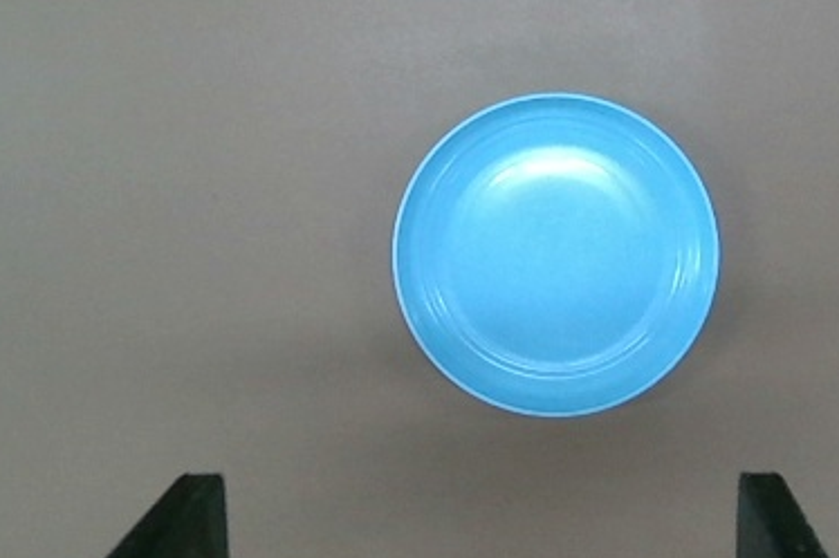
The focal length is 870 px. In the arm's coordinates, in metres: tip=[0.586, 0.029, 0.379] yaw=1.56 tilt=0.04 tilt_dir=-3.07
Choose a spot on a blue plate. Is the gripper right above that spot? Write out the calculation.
Blue plate: pixel (555, 238)
Spot straight below the gripper: (525, 235)
Gap right in the picture: about 0.019 m
Gap up in the picture: about -0.003 m
Picture right, in the arm's axes = (cos(yaw), sin(yaw)) = (cos(1.56), sin(1.56)) = (0.011, 1.000)
Picture up, in the arm's axes = (-sin(yaw), cos(yaw)) = (-1.000, 0.011)
Move = gap right * picture right + gap up * picture up = 0.019 * (0.011, 1.000) + (-0.003) * (-1.000, 0.011) = (0.003, 0.019) m
Goal = tip + move = (0.586, 0.029) + (0.003, 0.019) = (0.589, 0.048) m
Distance to move = sqrt(0.003^2 + 0.019^2) = 0.019 m
Lined up (within 0.02 m)? 0.019 < 0.02, so yes
